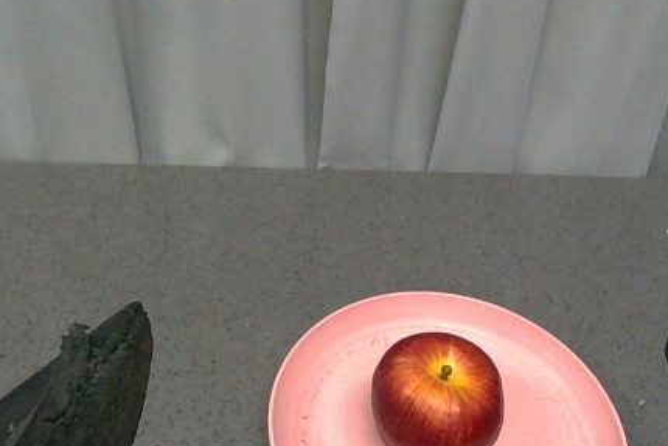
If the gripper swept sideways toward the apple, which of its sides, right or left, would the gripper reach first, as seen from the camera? Left.
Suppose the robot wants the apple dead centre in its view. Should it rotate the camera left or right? Right.
